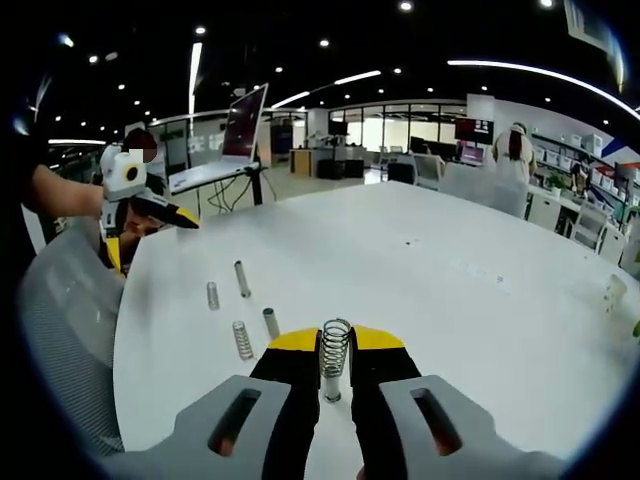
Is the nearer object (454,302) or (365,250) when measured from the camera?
(454,302)

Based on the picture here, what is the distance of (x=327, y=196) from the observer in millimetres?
807

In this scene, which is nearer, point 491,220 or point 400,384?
point 400,384

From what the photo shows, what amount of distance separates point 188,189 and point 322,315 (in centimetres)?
44.9

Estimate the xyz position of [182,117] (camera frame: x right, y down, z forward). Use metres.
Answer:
(-3.868, -3.140, 3.961)

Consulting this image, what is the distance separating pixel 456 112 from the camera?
410.5 centimetres

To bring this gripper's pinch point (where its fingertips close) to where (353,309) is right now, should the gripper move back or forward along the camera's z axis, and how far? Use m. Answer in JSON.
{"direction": "forward", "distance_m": 0.144}

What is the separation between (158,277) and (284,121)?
19.840 ft

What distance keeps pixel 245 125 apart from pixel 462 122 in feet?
10.859

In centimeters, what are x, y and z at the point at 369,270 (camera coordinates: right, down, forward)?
(7.0, 5.9, 35.5)

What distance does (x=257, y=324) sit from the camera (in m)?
0.242

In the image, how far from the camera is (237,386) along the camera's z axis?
51mm

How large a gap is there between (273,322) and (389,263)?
0.246 m

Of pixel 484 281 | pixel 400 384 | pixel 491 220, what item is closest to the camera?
pixel 400 384

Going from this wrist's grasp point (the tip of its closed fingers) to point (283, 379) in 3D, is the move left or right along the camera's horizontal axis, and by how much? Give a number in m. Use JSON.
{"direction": "left", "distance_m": 0.020}

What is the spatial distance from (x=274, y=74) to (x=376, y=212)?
5.042 meters

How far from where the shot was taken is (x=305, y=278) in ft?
1.101

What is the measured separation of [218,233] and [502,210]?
108.5cm

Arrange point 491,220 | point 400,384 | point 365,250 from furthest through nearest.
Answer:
point 491,220 > point 365,250 > point 400,384

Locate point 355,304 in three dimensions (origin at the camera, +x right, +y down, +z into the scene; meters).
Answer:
(0.037, 0.094, 0.278)

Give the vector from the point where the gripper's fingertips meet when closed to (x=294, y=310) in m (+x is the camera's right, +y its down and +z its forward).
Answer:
(-0.050, 0.038, 0.144)

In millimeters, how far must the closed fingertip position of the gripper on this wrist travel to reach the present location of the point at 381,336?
44

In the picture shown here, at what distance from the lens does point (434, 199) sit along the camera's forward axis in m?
0.799

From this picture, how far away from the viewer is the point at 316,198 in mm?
783

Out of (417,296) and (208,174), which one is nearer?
(417,296)

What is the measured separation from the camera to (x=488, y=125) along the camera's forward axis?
6.795ft

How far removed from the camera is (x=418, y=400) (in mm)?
49
